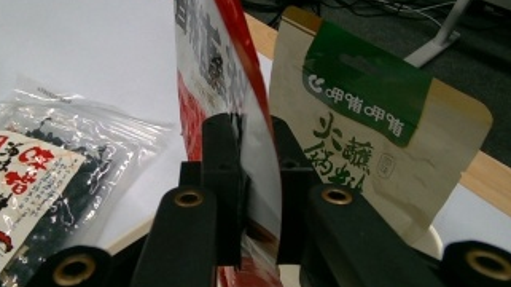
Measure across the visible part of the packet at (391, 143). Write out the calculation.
Real size ≈ 12.4 cm
Edges: (271, 76), (458, 180)
Size in the image = √((458 - 271)² + (180 - 76)²) = 214 px
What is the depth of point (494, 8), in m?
1.685
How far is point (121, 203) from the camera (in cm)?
30.7
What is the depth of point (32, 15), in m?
0.506
